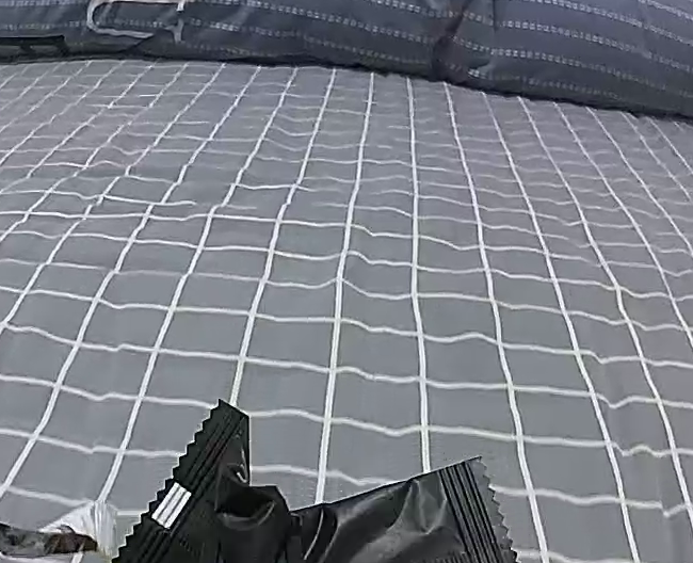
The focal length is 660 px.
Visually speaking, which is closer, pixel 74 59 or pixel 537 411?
pixel 537 411

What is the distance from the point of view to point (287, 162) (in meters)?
0.590

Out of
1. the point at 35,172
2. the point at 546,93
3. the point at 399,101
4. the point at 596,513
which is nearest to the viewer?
the point at 596,513

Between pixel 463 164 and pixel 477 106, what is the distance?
213mm

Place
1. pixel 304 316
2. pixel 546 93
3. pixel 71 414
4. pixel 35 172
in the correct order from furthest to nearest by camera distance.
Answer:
1. pixel 546 93
2. pixel 35 172
3. pixel 304 316
4. pixel 71 414

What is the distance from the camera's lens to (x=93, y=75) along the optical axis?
83.2 cm

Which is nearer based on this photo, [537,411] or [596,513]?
[596,513]

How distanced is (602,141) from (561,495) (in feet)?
1.880

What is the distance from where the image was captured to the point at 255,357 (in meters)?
0.356

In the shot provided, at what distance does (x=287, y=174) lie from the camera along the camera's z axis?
565 mm

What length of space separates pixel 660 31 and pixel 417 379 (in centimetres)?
71.5

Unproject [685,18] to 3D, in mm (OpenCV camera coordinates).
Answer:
(478, -384, 786)

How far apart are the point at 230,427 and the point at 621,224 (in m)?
0.493

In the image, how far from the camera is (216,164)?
22.61 inches

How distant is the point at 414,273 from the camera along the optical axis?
43.7 cm

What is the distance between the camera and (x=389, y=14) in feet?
2.626

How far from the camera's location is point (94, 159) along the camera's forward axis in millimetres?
582

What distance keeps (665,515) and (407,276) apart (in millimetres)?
222

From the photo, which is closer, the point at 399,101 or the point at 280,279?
the point at 280,279

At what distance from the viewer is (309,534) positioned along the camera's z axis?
129 mm

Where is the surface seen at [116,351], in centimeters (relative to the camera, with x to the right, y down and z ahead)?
(-12.9, 3.7, 35.4)

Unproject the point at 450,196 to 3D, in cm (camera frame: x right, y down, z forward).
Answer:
(8.8, -7.3, 55.3)

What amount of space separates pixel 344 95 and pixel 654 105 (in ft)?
1.465
